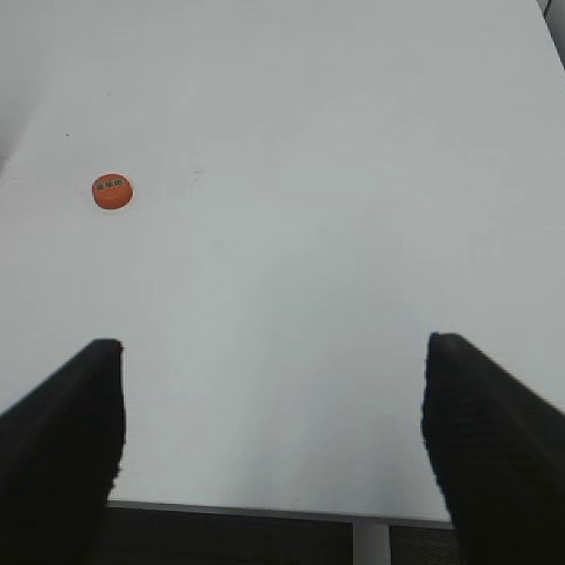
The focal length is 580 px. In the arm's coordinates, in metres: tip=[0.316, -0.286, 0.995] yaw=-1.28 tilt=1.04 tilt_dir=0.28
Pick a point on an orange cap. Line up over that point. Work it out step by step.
Orange cap: pixel (111, 188)
Spot straight below the gripper: (264, 560)
Error right in the image ≈ -0.119 m
Error up in the image ≈ 0.261 m
Image right, in the arm's axes = (cos(yaw), sin(yaw)) = (cos(-1.28), sin(-1.28)) = (0.287, -0.958)
Image up, in the arm's axes = (-sin(yaw), cos(yaw)) = (0.958, 0.287)
Move = error right × image right + error up × image up = -0.119 × (0.287, -0.958) + 0.261 × (0.958, 0.287) = (0.216, 0.189) m
New position = tip + move = (0.316, -0.286) + (0.216, 0.189) = (0.532, -0.097) m
Distance to move = √(0.216² + 0.189²) = 0.287 m
Lined up already (within 0.02 m)? 0.287 ≥ 0.02, so no
